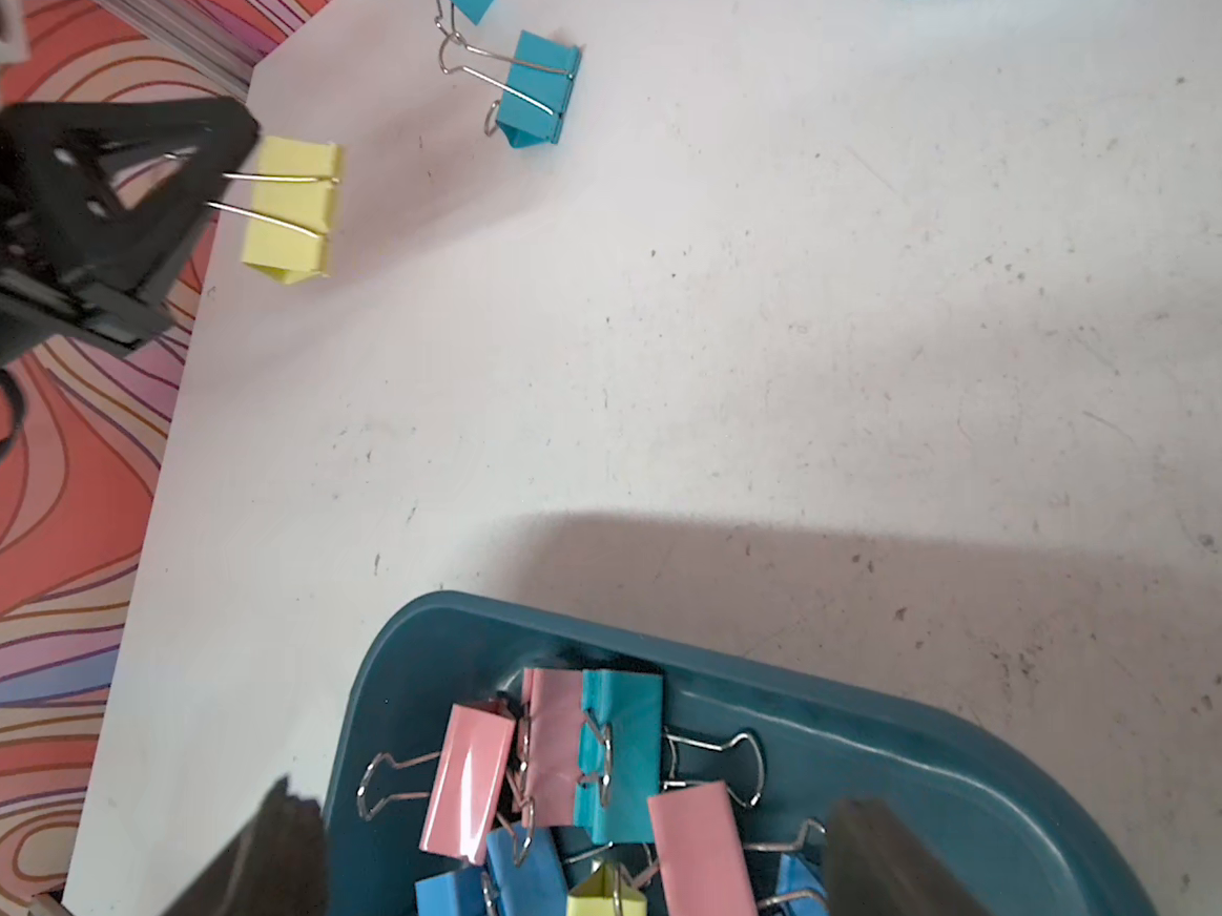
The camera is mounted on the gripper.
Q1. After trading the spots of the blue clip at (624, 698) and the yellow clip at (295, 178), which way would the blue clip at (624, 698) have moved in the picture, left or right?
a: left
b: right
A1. a

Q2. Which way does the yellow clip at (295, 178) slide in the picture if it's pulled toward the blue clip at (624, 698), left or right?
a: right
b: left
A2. a

